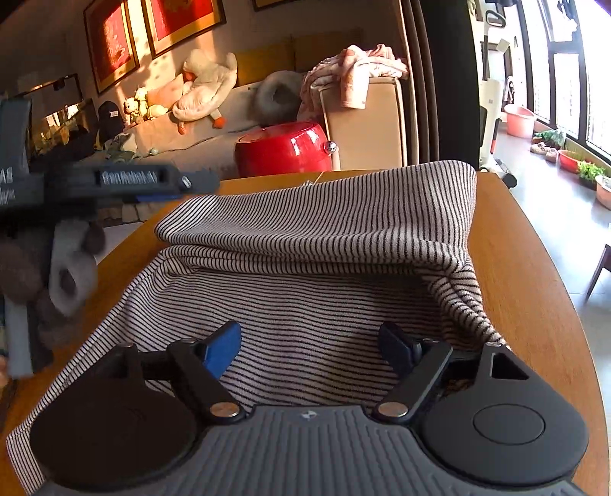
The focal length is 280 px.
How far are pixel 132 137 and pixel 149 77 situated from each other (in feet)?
1.75

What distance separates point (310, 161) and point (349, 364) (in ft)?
1.98

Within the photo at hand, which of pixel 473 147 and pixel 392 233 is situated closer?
pixel 392 233

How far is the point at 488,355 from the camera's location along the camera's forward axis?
7.2cm

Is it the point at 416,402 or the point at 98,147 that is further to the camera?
the point at 98,147

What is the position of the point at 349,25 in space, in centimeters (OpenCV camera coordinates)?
(22.4, -129.1, 116.9)

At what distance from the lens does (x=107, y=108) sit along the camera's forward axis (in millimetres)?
1728

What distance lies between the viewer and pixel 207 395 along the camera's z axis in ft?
0.20

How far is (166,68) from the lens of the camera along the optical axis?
159.0 centimetres

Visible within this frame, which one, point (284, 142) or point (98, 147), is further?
point (98, 147)

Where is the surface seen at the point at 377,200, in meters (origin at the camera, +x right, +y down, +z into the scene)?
(0.045, -0.039, 0.183)

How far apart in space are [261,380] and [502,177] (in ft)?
5.87

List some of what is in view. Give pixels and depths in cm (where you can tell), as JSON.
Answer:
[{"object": "red round stool", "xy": [284, 149], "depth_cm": 63.7}, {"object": "chair", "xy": [600, 267]}, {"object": "round wooden table", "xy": [535, 289], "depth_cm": 16.6}, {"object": "sofa", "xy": [213, 132]}, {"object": "striped black-and-white garment", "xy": [320, 267]}]

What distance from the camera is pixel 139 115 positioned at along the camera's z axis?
1789mm

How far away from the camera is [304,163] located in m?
0.66

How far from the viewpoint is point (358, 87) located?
0.68 meters

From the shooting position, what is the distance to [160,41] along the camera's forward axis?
1.45 metres

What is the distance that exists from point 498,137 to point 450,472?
3.19 meters
